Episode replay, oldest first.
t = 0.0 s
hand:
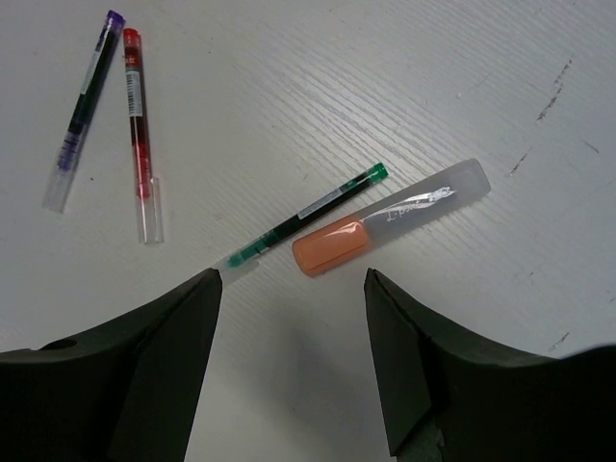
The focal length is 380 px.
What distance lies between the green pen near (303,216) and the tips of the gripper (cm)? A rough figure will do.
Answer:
8 cm
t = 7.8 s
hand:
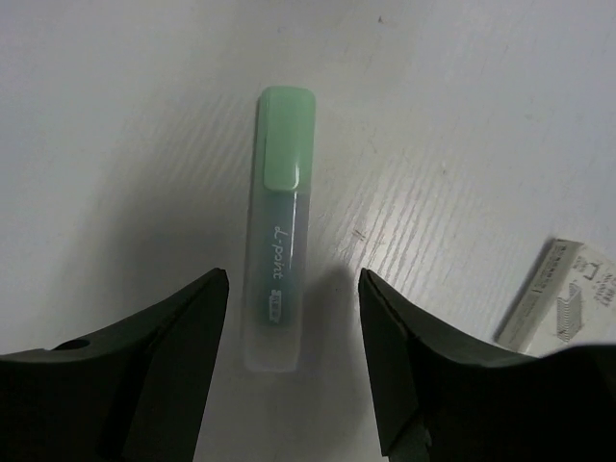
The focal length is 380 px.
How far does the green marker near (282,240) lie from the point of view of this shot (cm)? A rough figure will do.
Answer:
16 cm
